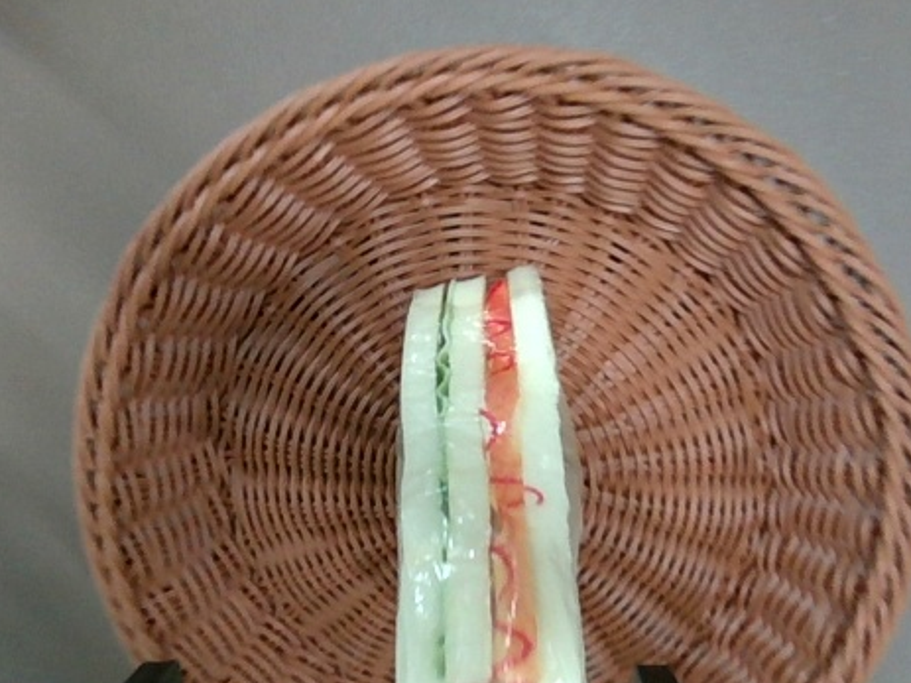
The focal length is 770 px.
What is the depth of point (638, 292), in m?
0.281
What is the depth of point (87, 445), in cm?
26.7
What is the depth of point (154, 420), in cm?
28.2
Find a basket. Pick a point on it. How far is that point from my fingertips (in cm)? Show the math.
Where the fingertips would meet: at (413, 676), depth ≈ 16.3 cm
Basket: at (128, 412), depth ≈ 27.3 cm
Forward = object depth - fingertip depth = 27.3 - 16.3 = 11.0 cm
Right of the fingertips ≈ -11.0 cm
Down from the fingertips ≈ -5.9 cm
Straight-line distance = √(forward² + right² + down²) = √(11.0² + (-11.0)² + (-5.9)²) = 16.6 cm
